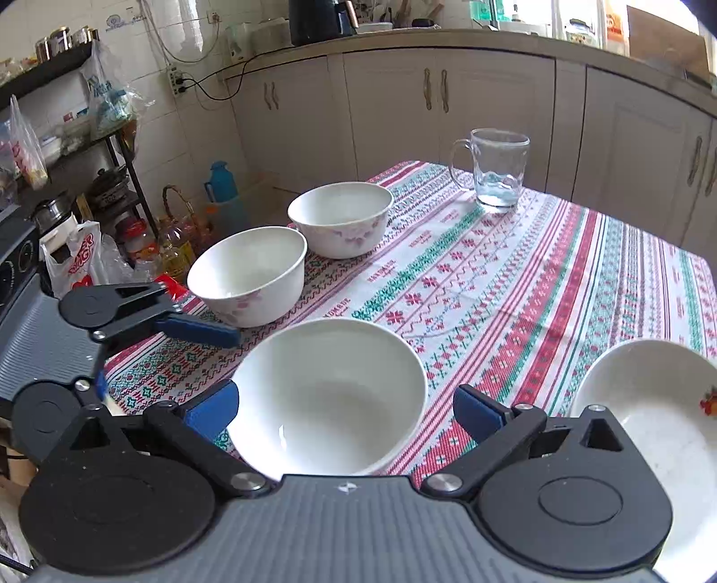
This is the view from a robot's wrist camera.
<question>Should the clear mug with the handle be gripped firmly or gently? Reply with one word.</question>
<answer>Gently</answer>
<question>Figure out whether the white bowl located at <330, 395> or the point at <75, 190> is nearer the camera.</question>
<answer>The white bowl located at <330, 395></answer>
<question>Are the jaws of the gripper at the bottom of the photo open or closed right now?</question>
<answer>The gripper is open, with a wide gap between its two blue-padded fingertips.</answer>
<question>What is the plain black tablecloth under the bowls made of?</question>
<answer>The tablecloth isn't plain black; it has a colourful striped pattern with red, green and white, and I can't tell what it's made of.</answer>
